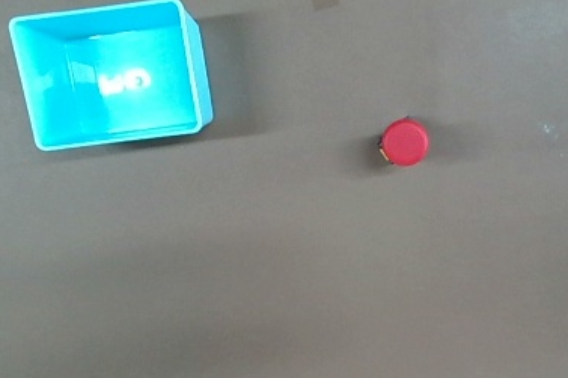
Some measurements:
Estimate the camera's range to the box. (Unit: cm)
about 54.7 centimeters
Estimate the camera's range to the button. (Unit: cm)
about 48.9 centimeters
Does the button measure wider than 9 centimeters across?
no
